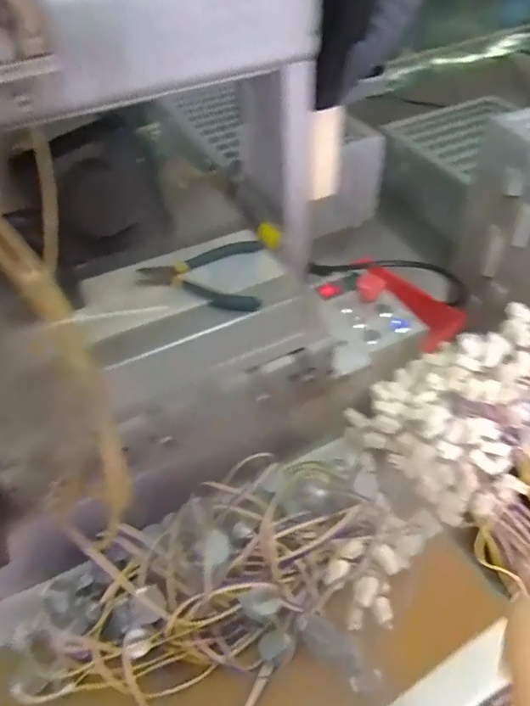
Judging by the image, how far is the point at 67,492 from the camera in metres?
0.408

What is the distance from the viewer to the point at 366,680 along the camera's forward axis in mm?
402

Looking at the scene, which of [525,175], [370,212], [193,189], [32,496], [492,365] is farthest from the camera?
[370,212]

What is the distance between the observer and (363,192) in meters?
0.941

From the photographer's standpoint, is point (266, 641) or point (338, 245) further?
point (338, 245)

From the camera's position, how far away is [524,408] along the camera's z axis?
1.654ft

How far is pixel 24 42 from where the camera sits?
0.922 feet

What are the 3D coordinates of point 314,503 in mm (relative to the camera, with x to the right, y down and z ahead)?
(43, 131, 429)

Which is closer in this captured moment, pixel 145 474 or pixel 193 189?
pixel 145 474

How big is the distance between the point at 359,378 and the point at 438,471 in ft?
0.388

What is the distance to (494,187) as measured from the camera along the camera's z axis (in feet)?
1.970

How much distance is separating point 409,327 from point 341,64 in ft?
0.921

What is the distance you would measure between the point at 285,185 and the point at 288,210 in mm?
31

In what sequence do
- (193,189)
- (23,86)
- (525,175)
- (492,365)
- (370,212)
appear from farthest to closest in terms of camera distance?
(370,212) > (193,189) > (525,175) > (492,365) > (23,86)

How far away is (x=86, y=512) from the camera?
0.443 meters

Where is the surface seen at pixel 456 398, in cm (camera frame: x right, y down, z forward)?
(19.0, 4.5, 49.0)

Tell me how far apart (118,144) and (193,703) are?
52.8 cm

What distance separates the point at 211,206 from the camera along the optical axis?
2.028 ft

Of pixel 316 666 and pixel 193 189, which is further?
pixel 193 189

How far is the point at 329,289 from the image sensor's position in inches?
24.02

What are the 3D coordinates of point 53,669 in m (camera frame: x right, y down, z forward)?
(-0.178, 0.266, 0.413)

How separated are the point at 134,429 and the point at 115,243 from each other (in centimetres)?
22.3

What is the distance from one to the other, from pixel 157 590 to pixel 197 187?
48.9 cm
